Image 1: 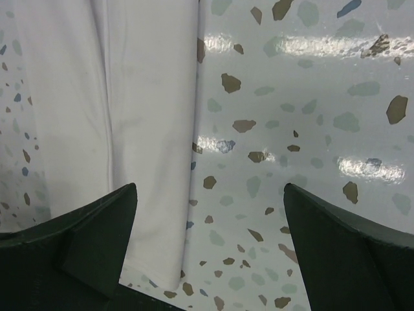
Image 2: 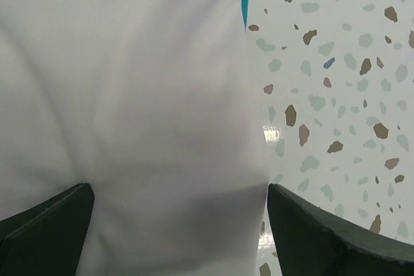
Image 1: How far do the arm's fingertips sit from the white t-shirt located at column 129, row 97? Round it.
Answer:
Measured at the fingertips, my distance to the white t-shirt located at column 129, row 97 is 16 cm.
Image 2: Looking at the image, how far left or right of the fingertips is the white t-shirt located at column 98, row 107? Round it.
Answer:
Centering the tool tip on the white t-shirt located at column 98, row 107 calls for a sideways translation of 4 cm to the left.
